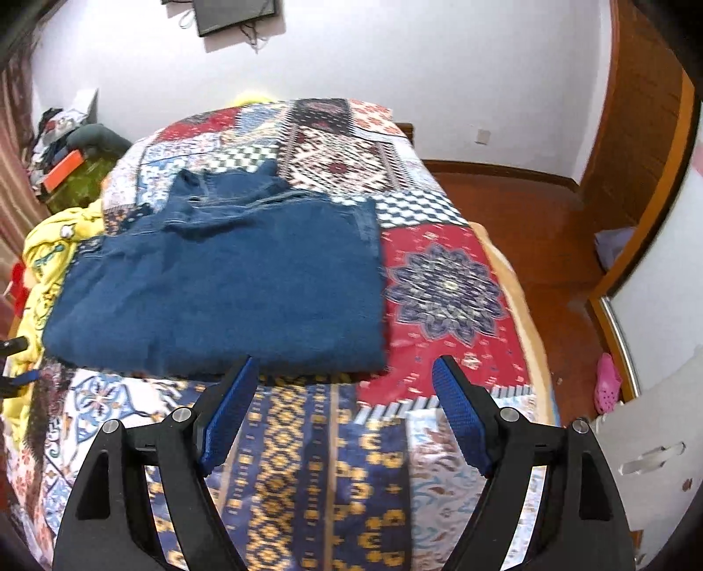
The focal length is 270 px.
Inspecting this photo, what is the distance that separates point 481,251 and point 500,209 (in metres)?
1.177

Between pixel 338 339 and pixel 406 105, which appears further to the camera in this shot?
pixel 406 105

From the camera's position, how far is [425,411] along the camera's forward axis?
0.170 meters

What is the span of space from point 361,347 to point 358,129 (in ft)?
1.751

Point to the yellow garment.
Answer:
(48, 259)

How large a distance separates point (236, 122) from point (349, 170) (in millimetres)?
351

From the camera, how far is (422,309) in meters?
0.230

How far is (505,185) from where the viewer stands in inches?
52.45

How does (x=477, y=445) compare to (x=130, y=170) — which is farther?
(x=130, y=170)

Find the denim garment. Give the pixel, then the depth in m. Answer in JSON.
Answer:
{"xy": [220, 286], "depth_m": 0.226}

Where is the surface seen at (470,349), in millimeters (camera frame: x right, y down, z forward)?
(103, 48, 200)

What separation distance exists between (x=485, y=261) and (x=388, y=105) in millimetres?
1244

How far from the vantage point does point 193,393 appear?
18.5 cm

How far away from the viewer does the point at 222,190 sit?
0.326 metres

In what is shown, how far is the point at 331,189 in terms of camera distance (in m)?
0.409

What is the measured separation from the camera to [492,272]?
261 millimetres

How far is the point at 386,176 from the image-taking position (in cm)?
43.6

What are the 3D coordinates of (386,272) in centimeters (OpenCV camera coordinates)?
(4.3, -1.7, 26.8)

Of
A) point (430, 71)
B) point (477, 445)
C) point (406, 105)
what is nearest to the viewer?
point (477, 445)
